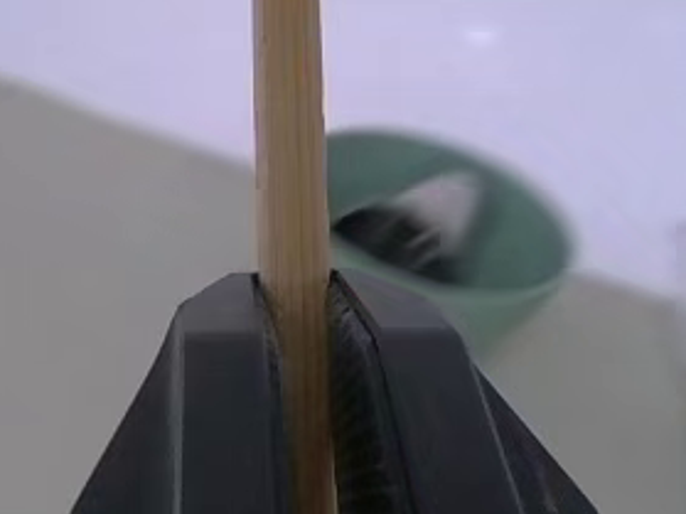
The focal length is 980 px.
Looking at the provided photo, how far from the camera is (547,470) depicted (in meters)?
0.07

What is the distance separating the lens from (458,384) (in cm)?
7.4

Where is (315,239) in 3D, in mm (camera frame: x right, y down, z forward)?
(-3, -2, 95)

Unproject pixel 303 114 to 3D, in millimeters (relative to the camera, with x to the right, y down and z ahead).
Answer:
(-4, -15, 101)

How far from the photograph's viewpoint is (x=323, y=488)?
3.45 inches

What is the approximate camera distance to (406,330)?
0.08 metres

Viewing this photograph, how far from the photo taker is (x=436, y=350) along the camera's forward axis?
77 millimetres

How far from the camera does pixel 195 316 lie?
81 millimetres

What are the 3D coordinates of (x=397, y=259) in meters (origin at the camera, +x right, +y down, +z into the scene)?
(0.023, 0.001, 0.450)

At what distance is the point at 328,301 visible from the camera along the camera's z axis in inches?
3.66

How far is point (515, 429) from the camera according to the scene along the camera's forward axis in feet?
0.24

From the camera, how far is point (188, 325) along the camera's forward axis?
78 millimetres
